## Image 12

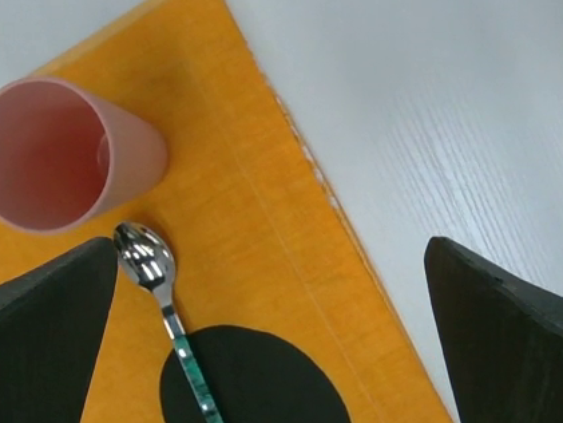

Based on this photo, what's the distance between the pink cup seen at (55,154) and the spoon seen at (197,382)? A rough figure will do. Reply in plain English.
Looks like 20 cm.

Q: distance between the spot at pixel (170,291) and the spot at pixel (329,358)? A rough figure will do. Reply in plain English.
The distance is about 13 cm.

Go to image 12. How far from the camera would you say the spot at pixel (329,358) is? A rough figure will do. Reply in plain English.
The depth is 41 cm.

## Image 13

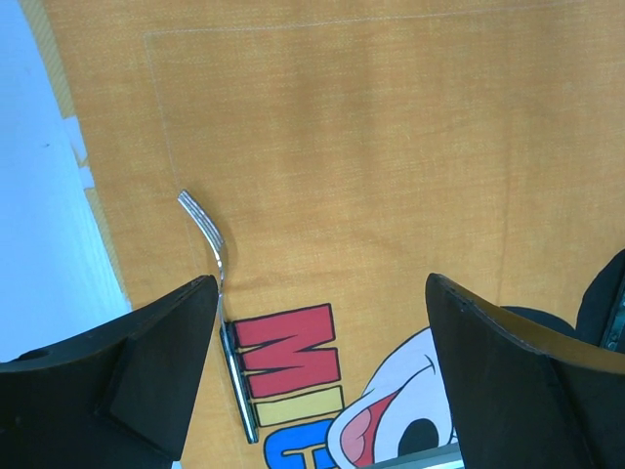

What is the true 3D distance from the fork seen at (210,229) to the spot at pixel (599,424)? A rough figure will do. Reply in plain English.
approx 23 cm

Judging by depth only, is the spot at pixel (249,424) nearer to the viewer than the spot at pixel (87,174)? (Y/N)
N

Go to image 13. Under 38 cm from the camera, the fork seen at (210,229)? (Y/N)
Y

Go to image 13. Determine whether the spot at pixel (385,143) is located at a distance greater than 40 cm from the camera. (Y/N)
N

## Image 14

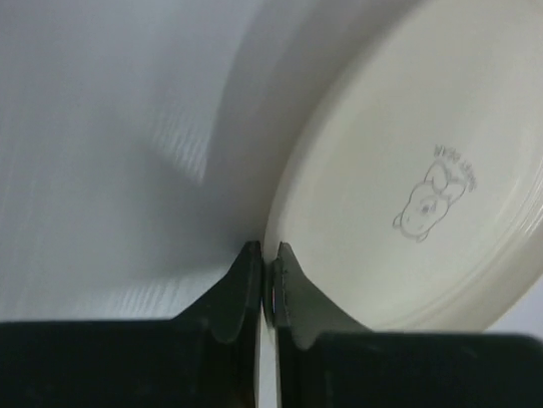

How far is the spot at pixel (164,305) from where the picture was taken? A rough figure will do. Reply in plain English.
That's 14 cm.

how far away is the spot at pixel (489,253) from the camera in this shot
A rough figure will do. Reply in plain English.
That's 22 cm.

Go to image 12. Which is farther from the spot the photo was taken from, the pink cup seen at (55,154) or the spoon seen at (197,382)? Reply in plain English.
I'd go with the spoon.

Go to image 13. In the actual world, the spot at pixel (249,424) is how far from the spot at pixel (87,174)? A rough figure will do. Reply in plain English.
22 cm or so.

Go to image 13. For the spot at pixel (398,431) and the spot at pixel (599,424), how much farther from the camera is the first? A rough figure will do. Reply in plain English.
Just about 29 cm.

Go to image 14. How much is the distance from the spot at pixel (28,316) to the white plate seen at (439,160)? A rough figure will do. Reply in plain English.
My estimate is 16 cm.

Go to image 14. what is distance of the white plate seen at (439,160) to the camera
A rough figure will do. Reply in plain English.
About 17 cm from the camera.

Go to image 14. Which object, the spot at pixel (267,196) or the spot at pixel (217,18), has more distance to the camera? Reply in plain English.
My answer is the spot at pixel (267,196).

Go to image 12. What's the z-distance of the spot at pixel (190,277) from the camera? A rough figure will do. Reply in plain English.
Estimated at 41 cm.

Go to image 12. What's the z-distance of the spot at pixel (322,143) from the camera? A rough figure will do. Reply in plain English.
I'd say 39 cm.

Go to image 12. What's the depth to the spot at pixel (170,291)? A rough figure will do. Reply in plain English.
Roughly 41 cm from the viewpoint.

